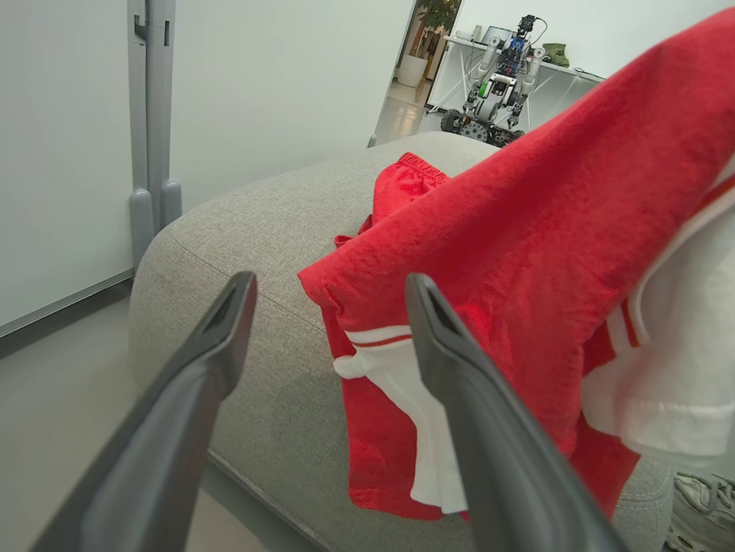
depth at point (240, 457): 15.0 inches
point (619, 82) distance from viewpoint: 5.3 inches
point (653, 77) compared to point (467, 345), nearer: Point (467, 345)
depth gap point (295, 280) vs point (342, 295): 5.3 inches
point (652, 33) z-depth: 106.8 inches
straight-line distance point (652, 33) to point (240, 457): 145.5 inches
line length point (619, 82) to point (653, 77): 0.4 inches
